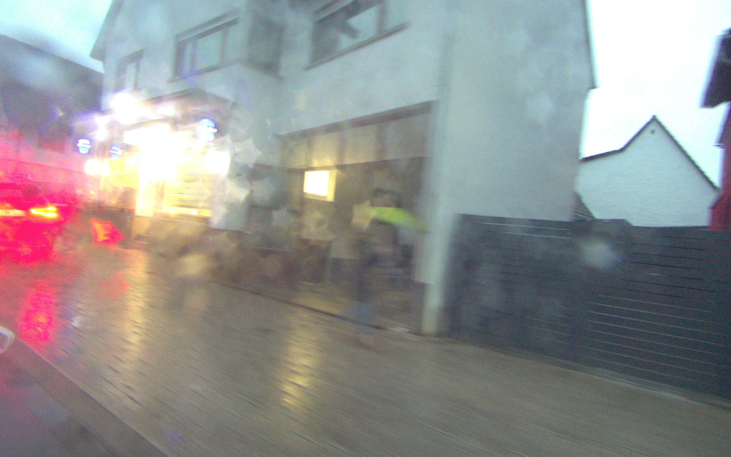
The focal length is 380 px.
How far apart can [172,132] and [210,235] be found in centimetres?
340

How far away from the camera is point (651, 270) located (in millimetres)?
4507

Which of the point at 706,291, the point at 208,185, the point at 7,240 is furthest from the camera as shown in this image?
the point at 208,185

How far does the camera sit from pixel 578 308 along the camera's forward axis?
4.87m

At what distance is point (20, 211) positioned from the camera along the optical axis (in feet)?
24.2

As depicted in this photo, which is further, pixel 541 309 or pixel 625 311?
pixel 541 309

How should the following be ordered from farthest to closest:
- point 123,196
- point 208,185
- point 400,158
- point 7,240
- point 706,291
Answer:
point 123,196, point 208,185, point 7,240, point 400,158, point 706,291

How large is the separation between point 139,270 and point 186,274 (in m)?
0.95

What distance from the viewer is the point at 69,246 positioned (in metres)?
9.10

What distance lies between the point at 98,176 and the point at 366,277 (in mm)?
12893

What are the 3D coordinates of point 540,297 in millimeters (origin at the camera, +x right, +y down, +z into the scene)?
(2358, 766, 5100)

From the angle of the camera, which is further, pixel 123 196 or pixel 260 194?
pixel 123 196

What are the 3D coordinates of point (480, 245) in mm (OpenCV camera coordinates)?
(1685, 93, 5605)

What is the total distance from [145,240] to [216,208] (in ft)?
13.3

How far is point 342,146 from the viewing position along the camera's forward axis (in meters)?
7.60

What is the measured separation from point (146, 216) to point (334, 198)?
5988mm

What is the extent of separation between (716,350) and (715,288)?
0.65 m

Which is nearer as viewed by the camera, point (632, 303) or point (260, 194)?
point (632, 303)

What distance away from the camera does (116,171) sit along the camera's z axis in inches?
489

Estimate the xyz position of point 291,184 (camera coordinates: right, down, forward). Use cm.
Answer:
(-169, -118, 845)

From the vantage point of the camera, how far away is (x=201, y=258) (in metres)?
9.00

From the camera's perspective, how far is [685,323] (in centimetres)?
431

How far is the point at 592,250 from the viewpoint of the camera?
4.84m
